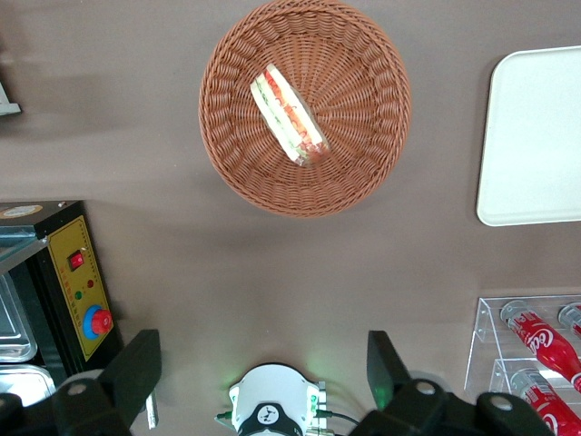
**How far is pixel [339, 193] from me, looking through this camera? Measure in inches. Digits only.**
21.5

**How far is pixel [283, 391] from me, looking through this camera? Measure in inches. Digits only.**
26.0

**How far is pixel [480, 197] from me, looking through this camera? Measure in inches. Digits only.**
22.5

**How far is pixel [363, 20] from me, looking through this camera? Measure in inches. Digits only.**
17.3

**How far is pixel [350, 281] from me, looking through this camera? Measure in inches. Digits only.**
25.3

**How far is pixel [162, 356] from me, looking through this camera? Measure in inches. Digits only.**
28.4

